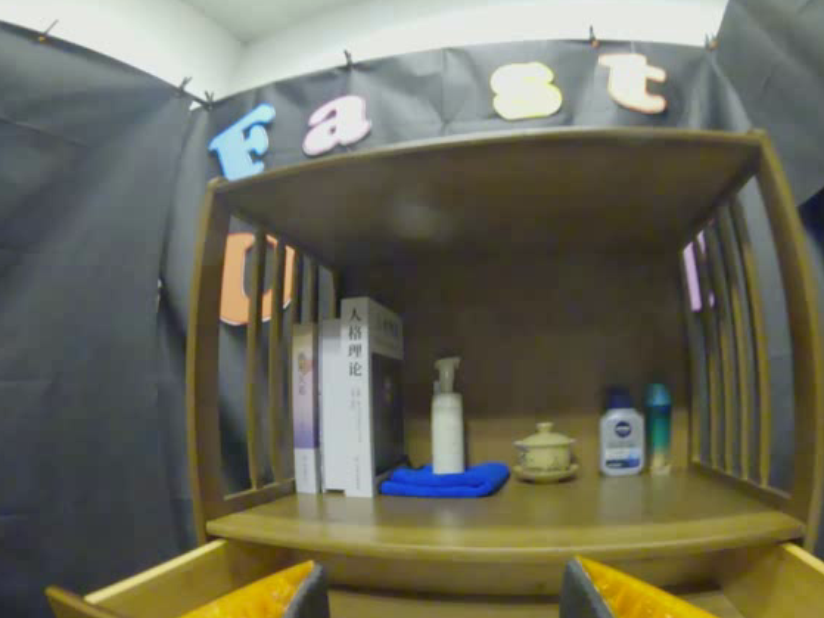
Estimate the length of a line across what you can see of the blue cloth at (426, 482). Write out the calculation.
True span ≈ 15.0 cm
Endpoints: (382, 485), (505, 478)
Apparent span = √((505 − 382)² + (485 − 478)²) = 123 px
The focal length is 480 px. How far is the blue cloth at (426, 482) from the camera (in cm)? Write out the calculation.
Depth = focal length × true span ÷ apparent span = 480 × 15.0 ÷ 123 = 58.5 cm
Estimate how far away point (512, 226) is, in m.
0.556
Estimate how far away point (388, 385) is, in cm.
63.1
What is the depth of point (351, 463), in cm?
54.4
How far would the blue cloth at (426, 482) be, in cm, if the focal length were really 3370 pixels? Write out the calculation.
Depth = focal length × true span ÷ apparent span = 3370 × 15.0 ÷ 123 = 411.0 cm
